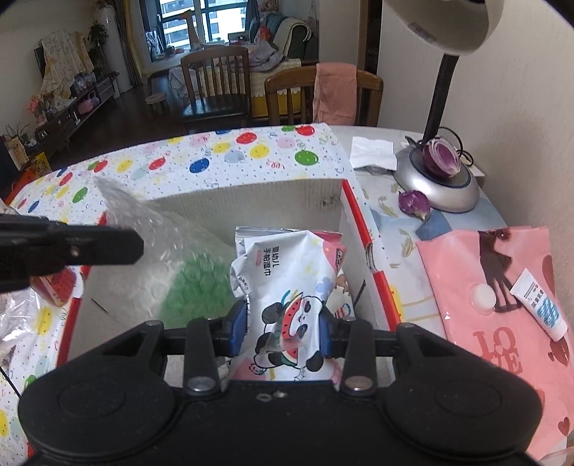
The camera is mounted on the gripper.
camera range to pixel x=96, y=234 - 107 mm
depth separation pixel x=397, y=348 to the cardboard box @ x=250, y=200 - 201 mm
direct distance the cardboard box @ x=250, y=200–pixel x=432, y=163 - 293 mm
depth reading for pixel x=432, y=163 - 360 mm
